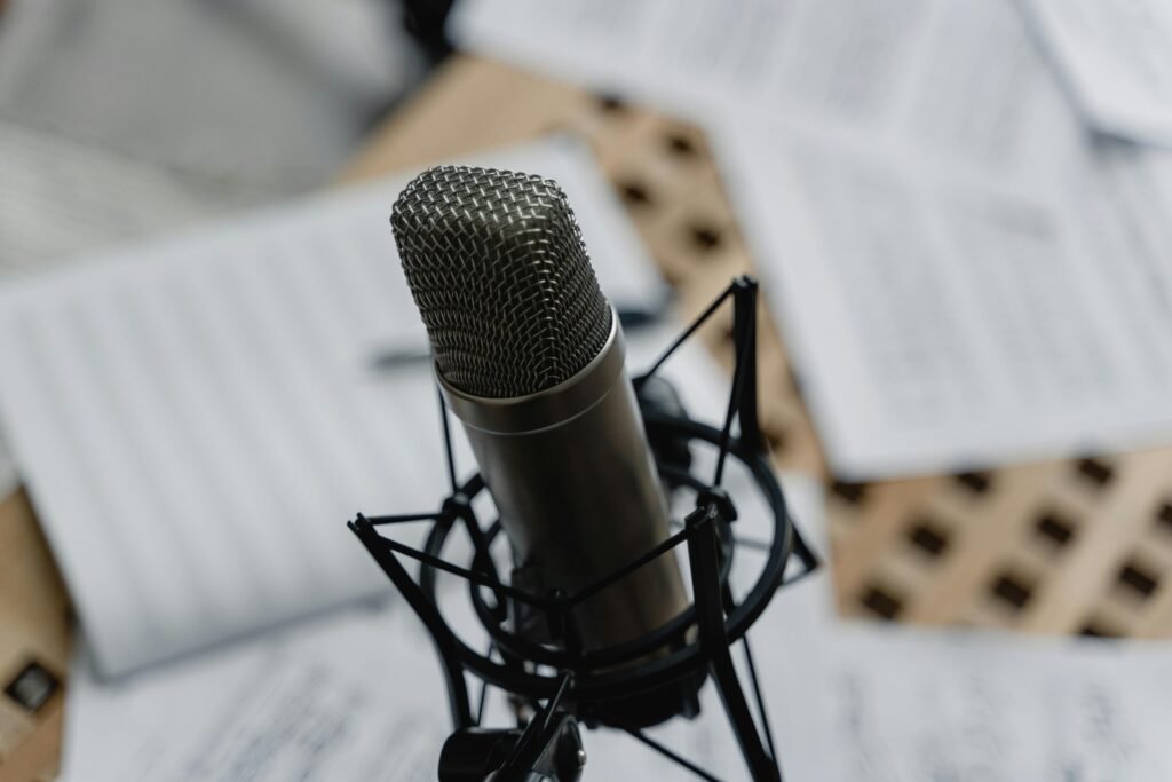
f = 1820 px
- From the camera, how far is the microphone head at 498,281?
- 48.5 cm, roughly.
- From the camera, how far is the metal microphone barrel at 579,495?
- 54.4 cm, roughly.
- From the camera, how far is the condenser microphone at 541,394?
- 50.7 cm, roughly.
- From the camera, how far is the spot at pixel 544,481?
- 53.6 cm, roughly.
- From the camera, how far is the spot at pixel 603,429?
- 53.3 cm, roughly.
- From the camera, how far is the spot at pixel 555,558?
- 56.6 cm, roughly.
